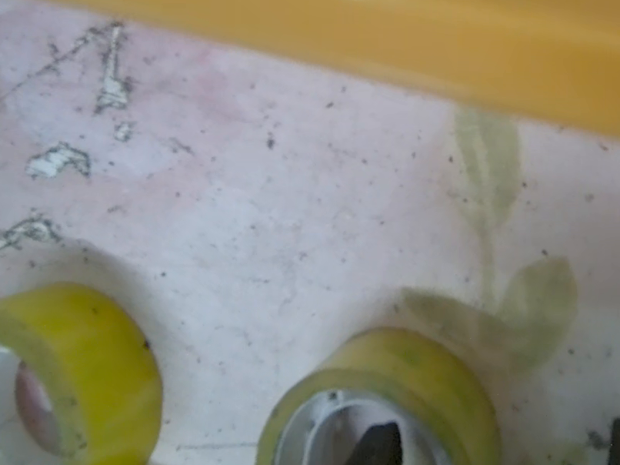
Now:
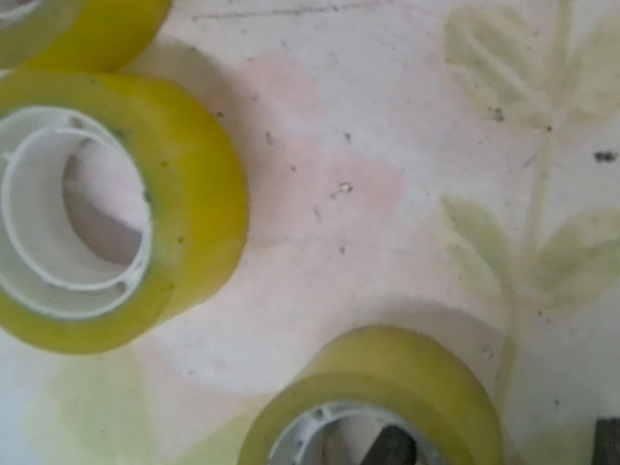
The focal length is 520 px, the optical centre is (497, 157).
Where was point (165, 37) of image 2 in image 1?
[155, 464]
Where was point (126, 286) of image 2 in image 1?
out of view
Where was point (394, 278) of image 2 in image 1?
out of view
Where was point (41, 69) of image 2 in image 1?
out of view
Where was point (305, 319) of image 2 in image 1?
out of view
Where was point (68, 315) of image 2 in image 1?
out of view
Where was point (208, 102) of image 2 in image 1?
out of view
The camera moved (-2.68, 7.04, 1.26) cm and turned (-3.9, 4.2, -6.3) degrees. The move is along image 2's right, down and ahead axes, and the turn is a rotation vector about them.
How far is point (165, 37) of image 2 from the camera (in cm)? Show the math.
In image 1: (155, 464)
Lens distortion: small, but non-square pixels can throw off triangulation
Depth by eye ≈ 10.3 cm
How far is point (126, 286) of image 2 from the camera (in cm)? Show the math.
In image 1: out of view, so can't triangulate
Depth by eye ≈ 9.5 cm
